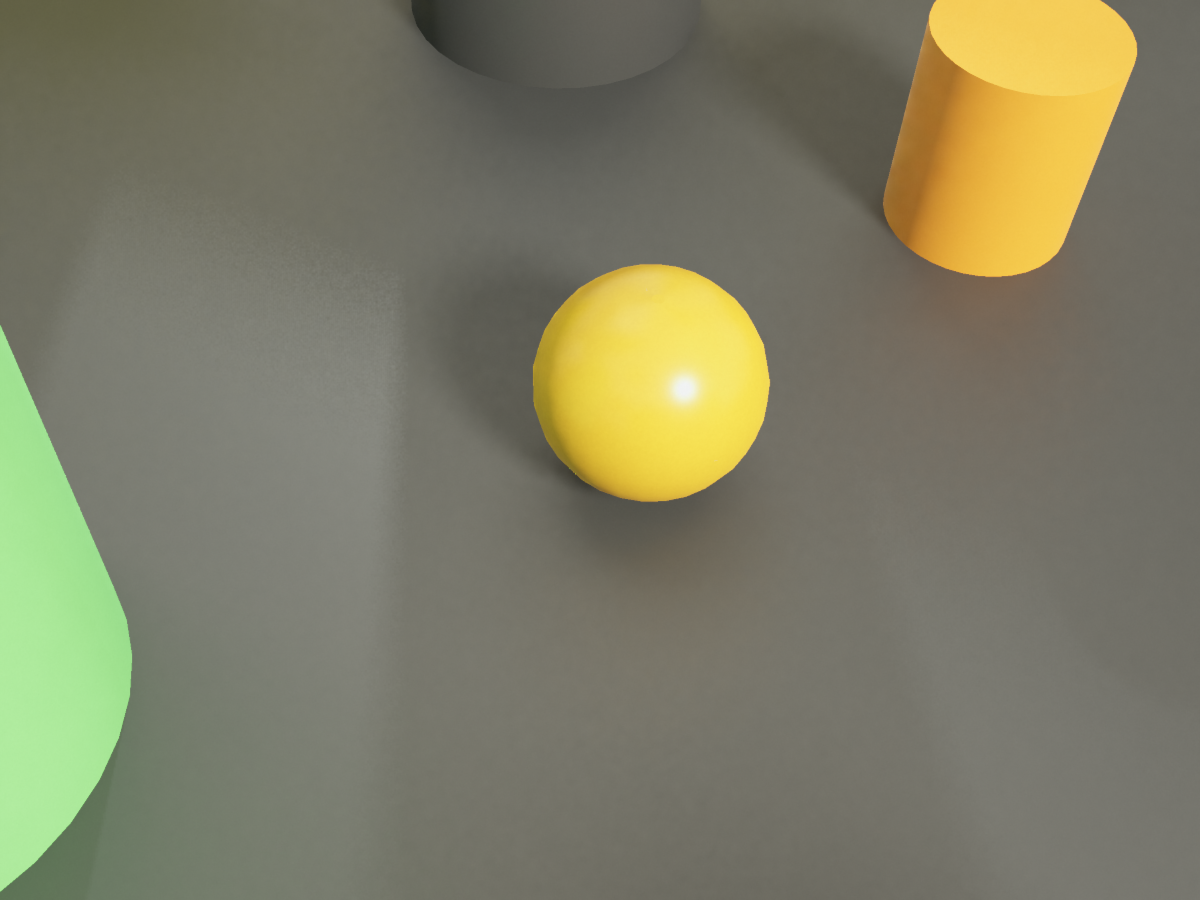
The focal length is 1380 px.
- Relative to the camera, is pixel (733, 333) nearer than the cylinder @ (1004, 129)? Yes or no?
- Yes.
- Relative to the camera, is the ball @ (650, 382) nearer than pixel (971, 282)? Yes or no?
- Yes.
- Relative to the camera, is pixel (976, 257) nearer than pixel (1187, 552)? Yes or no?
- No.
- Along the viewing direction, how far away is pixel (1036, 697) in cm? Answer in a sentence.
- It's about 23.6cm away.
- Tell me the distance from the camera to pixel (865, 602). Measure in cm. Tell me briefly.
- 24.7cm.
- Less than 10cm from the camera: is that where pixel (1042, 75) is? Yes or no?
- No.
